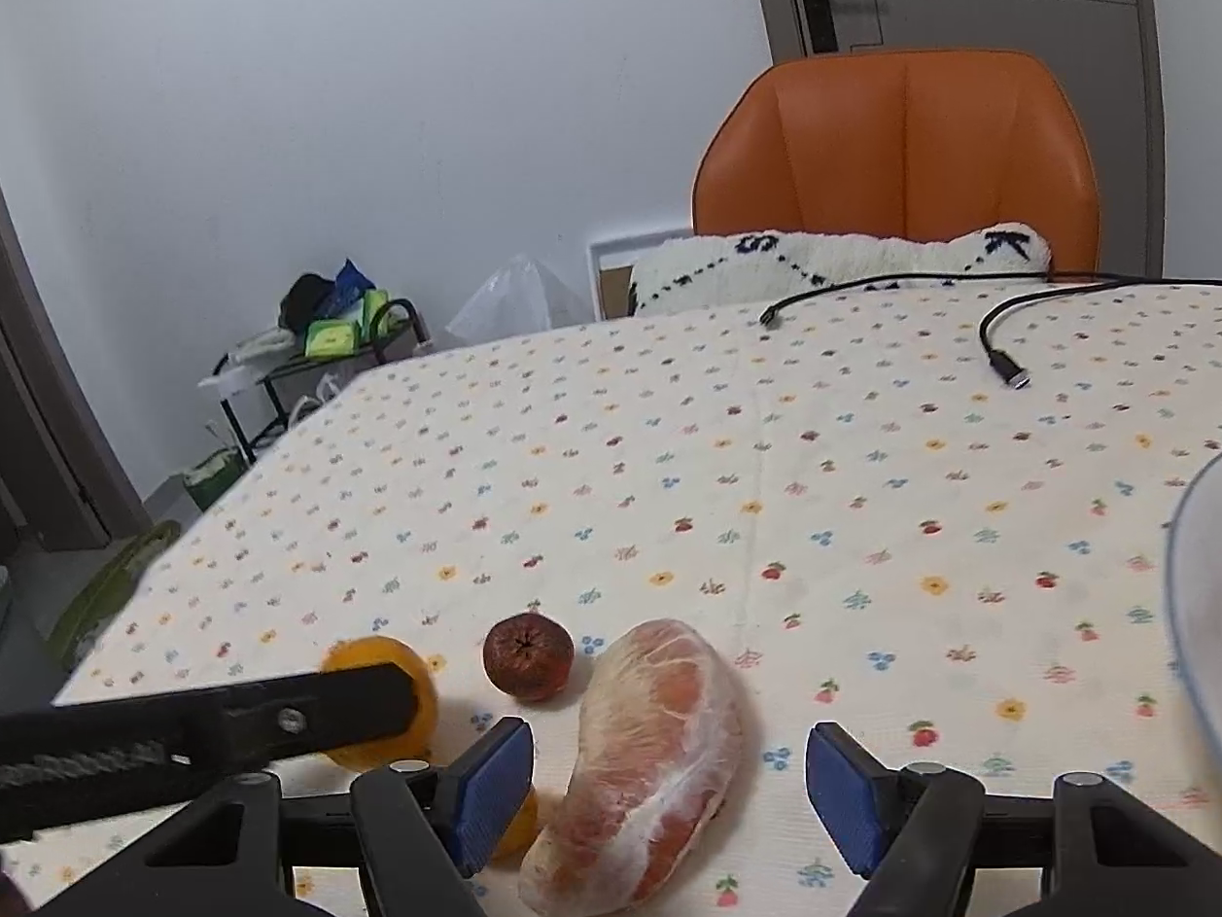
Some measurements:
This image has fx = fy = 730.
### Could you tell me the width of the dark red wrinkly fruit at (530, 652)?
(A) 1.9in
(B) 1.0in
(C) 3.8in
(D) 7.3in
B

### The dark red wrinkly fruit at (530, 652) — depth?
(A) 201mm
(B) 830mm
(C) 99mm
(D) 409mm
A

